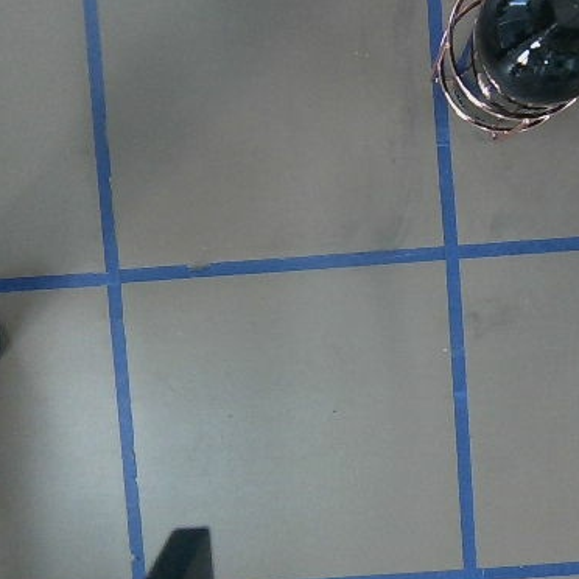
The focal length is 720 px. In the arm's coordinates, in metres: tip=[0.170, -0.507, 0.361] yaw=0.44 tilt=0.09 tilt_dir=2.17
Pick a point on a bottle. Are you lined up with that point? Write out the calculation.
Bottle: pixel (548, 30)
Where the gripper would land: (400, 351)
Offset right in the image ≈ 0.066 m
Offset up in the image ≈ 0.167 m
Image right, in the arm's axes = (cos(yaw), sin(yaw)) = (cos(0.44), sin(0.44)) = (0.905, 0.426)
Image up, in the arm's axes = (-sin(yaw), cos(yaw)) = (-0.426, 0.905)
Move = offset right · image right + offset up · image up = 0.066 · (0.905, 0.426) + 0.167 · (-0.426, 0.905) = (-0.011, 0.179) m
Goal = tip + move = (0.170, -0.507) + (-0.011, 0.179) = (0.159, -0.328) m
Length of the move = √((-0.011)² + 0.179²) = 0.179 m
Lined up (within 0.02 m)? 0.179 ≥ 0.02, so no
